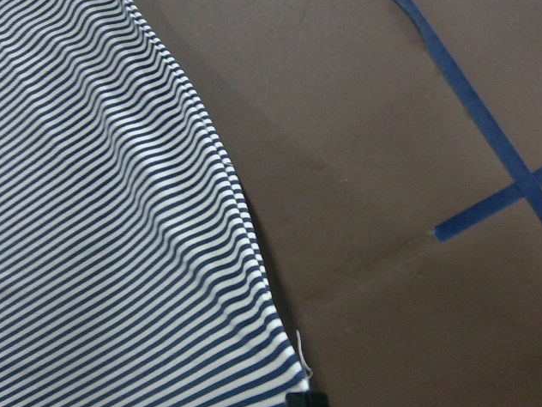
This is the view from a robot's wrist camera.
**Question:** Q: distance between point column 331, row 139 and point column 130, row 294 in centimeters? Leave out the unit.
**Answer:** 15.7

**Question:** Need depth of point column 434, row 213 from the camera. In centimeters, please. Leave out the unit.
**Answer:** 23.5

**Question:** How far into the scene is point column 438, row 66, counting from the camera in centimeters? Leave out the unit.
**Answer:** 24.1

